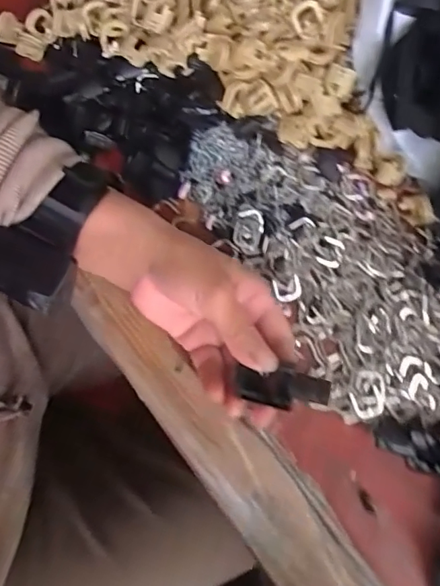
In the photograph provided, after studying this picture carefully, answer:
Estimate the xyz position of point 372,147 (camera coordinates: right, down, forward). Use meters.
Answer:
(0.119, -0.114, 0.370)

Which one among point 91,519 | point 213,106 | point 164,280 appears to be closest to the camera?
point 164,280

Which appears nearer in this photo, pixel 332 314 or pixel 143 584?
pixel 332 314

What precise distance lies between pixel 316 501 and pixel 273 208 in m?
0.188

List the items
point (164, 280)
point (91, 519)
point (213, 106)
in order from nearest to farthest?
point (164, 280), point (213, 106), point (91, 519)

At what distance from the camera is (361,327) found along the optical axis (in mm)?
363

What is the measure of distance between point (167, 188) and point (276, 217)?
86mm

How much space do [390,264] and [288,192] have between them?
0.089 meters

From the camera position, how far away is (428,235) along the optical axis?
374 mm

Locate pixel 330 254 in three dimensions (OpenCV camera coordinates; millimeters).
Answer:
(80, -31, 364)

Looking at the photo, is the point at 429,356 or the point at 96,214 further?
the point at 429,356

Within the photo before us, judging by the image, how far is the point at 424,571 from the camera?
36.1 centimetres

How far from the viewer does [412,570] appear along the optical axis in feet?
1.192

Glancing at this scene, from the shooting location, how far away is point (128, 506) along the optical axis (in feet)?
1.492

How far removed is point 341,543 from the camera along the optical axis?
1.158ft

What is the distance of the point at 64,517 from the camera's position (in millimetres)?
448

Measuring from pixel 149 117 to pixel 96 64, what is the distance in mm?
64

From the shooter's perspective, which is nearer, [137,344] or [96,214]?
[96,214]

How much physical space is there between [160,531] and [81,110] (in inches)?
13.08

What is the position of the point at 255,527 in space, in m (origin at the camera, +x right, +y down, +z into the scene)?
(0.022, 0.131, 0.347)

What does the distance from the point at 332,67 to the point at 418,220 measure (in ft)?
0.434

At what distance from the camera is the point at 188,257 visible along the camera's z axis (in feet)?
1.002

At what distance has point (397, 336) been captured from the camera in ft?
1.181
